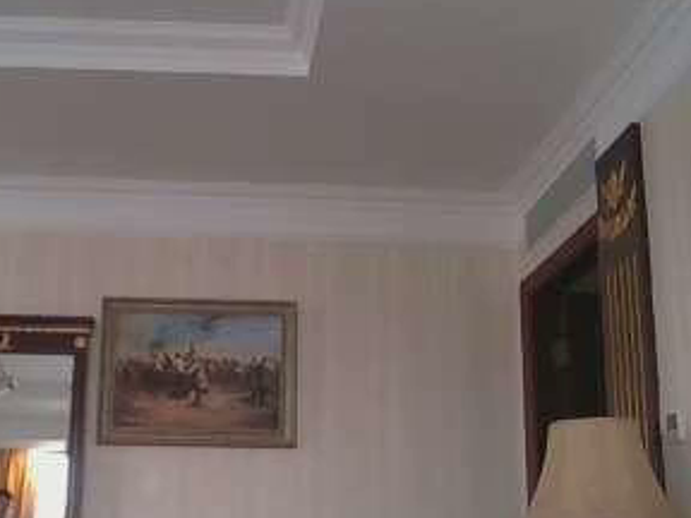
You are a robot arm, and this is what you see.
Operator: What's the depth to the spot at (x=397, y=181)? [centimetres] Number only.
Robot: 397.5
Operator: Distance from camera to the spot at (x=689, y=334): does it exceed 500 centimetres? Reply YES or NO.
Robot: NO.
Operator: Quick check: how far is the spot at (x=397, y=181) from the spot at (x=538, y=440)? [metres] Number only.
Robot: 1.195
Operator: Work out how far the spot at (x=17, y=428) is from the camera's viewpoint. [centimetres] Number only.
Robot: 355.8
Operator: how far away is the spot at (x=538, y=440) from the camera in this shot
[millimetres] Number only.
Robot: 3710
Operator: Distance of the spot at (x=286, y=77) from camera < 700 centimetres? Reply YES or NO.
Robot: YES.
